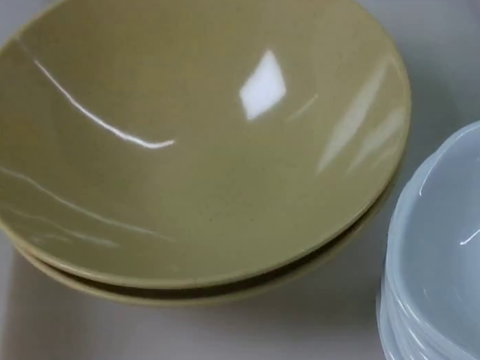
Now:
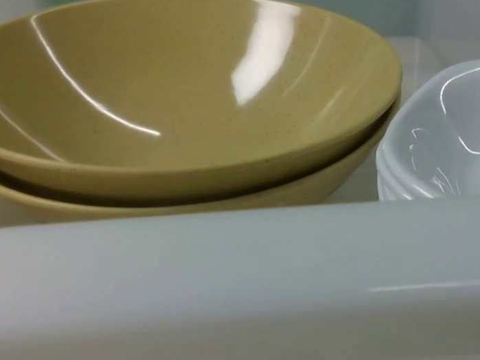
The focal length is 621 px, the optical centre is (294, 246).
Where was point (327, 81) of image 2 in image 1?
[338, 81]
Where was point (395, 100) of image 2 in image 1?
[404, 151]
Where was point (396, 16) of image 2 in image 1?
out of view
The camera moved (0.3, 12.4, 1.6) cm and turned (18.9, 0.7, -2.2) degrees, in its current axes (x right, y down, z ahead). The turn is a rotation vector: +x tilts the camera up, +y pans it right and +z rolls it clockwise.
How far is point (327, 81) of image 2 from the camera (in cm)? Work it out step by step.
Same point in image 1: (338, 81)
Lens distortion: small
Corrected for the turn = (338, 81) rotated by (-18.9, -0.7, 2.2) degrees = (331, 291)
Parallax in y = 291 - 81 = 210 px
Pixels from centre = 291 - 246 = 45 px
Depth = (focal length * move down - pixels from centre * move ahead) / parallax = (621 * 12.4 - 45 * 1.6) / 210 = (7700.4 - 72) / 210 = 7628.4 / 210 = 36.3 cm
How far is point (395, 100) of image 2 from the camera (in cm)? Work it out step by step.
Same point in image 1: (404, 151)
Lens distortion: small
Corrected for the turn = (404, 151) rotated by (-18.9, -0.7, 2.2) degrees = (396, 362)
Parallax in y = 362 - 100 = 262 px
Pixels from centre = 362 - 246 = 116 px
Depth = (focal length * move down - pixels from centre * move ahead) / parallax = (621 * 12.4 - 116 * 1.6) / 262 = (7700.4 - 185.6) / 262 = 7514.8 / 262 = 28.7 cm
